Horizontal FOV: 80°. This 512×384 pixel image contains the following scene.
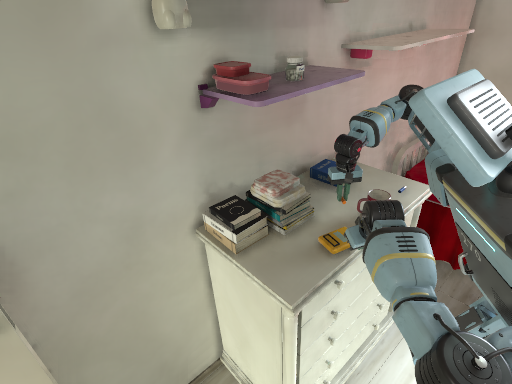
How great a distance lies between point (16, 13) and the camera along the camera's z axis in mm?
633

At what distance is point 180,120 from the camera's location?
0.97 m

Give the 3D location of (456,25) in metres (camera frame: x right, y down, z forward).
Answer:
(1.401, -1.163, 2.130)

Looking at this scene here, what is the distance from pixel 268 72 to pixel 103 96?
0.60m

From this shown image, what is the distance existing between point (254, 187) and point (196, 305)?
0.61m

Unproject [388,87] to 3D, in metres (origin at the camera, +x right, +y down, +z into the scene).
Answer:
(0.780, -0.615, 1.796)

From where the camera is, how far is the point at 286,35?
1.14m

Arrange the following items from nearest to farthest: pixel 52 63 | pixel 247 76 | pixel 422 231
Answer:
pixel 422 231 → pixel 52 63 → pixel 247 76

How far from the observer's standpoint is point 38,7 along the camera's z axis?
25.69 inches

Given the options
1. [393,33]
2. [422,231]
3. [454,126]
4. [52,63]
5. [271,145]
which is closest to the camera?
[422,231]

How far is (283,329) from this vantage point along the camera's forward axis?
970 millimetres

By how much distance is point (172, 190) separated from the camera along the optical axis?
1.04 meters

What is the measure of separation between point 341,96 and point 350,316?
3.354 ft

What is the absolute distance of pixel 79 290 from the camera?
94.5cm

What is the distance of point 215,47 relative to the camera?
962 millimetres

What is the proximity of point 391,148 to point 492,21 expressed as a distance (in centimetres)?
118.5

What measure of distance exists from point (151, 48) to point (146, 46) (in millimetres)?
14

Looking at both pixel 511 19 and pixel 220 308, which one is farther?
pixel 511 19

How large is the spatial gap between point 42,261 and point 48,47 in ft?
1.82

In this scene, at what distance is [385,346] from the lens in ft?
5.46

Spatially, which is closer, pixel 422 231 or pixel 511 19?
pixel 422 231

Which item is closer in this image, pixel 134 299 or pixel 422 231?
pixel 422 231

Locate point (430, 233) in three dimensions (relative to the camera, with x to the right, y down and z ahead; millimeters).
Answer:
(1196, 284, 2090)
